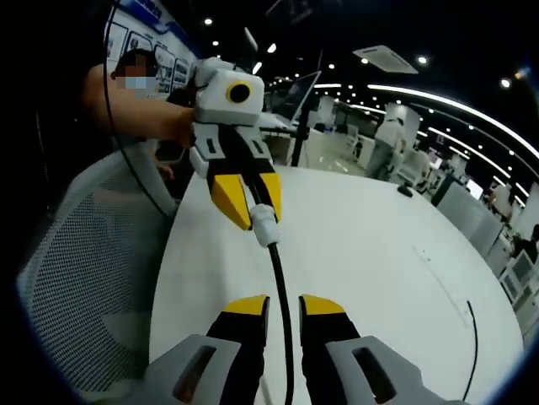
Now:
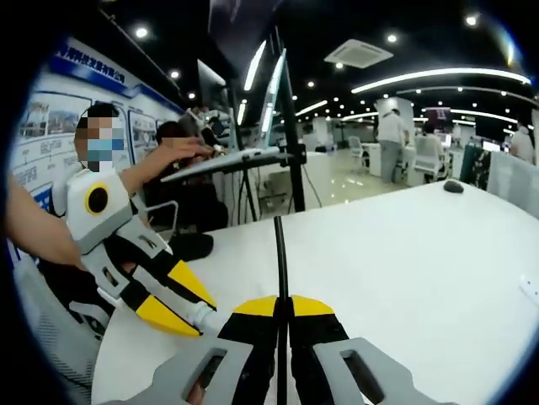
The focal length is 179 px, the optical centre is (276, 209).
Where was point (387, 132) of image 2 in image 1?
[386, 135]
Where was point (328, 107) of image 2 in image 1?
[340, 91]
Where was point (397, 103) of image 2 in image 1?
[407, 113]
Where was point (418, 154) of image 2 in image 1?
[404, 163]
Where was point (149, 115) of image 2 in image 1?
[171, 52]
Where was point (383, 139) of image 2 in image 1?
[380, 139]
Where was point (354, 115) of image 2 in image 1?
[363, 106]
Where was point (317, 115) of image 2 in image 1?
[327, 93]
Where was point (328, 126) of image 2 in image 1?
[334, 107]
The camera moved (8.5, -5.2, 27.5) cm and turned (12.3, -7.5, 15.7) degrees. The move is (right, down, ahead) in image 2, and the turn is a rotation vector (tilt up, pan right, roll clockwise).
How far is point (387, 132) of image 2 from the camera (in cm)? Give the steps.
In image 1: (386, 135)
Lens distortion: too large to triangulate
Depth by eye ~ 266.2 cm
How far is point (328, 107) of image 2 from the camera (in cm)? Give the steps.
In image 1: (340, 91)
Lens distortion: too large to triangulate
Depth by eye ~ 464.0 cm
